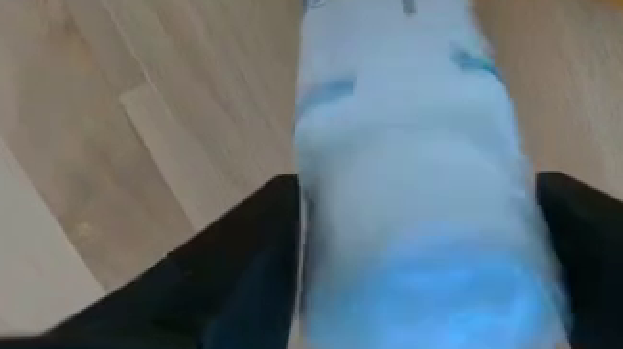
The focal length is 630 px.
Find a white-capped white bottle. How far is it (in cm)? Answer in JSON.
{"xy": [430, 300], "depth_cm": 8.1}
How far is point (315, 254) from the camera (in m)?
0.09
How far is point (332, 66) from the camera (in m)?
0.11
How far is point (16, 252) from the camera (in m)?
0.24
